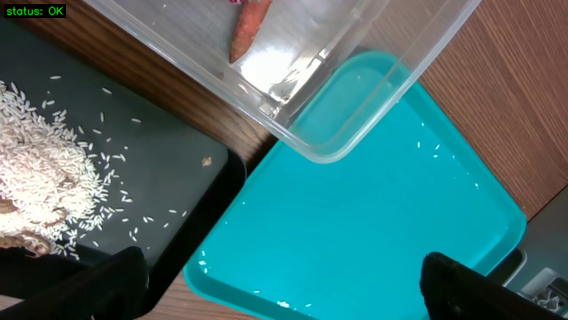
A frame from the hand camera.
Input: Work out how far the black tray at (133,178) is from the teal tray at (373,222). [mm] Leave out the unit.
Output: 262
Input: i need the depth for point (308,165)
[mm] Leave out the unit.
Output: 290
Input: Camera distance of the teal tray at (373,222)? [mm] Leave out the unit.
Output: 345
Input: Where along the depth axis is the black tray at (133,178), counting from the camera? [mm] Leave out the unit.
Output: 244
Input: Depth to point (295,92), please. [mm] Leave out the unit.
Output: 253
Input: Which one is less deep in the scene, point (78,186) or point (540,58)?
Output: point (78,186)
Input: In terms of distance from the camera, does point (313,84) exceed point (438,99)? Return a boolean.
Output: false
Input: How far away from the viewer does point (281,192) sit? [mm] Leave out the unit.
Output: 293
